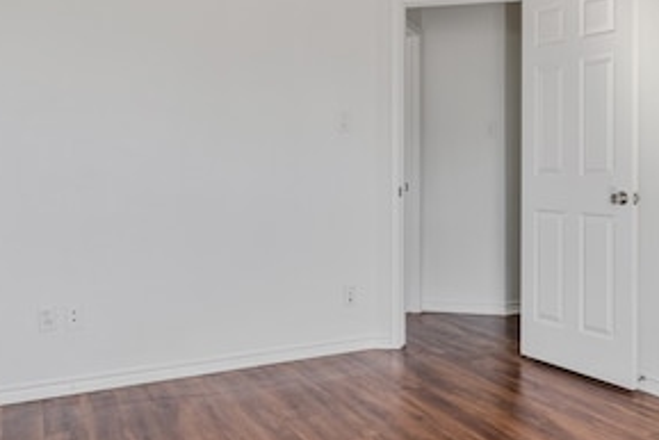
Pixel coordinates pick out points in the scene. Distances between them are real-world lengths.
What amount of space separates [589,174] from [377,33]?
5.15 feet

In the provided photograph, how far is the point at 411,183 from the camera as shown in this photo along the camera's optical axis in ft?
16.1

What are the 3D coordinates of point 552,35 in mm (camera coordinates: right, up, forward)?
(1245, 1026, 3568)

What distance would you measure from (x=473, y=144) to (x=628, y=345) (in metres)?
2.19

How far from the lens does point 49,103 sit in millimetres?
3441

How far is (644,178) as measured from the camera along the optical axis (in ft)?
10.5

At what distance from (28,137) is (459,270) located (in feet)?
9.94

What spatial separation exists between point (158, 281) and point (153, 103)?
36.3 inches

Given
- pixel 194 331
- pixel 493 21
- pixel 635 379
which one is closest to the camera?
pixel 635 379

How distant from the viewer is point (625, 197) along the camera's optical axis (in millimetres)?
3212

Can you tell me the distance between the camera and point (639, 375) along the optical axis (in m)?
3.26

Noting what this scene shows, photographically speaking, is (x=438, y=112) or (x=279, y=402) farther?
(x=438, y=112)

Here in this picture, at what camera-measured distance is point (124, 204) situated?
11.9ft

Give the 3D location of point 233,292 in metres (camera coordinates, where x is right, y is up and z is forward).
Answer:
(-0.50, -0.39, 3.88)

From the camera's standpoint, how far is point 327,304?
162 inches

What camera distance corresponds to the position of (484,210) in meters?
4.99

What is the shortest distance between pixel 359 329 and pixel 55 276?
1687 mm

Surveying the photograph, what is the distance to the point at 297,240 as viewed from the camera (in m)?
4.02

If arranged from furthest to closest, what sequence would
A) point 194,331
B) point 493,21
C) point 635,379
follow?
1. point 493,21
2. point 194,331
3. point 635,379

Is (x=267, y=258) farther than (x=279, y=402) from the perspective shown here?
Yes

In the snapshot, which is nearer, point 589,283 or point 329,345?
point 589,283

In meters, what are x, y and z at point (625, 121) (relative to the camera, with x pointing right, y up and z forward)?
(1.48, 0.49, 3.18)

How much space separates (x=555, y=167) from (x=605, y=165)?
14.0 inches
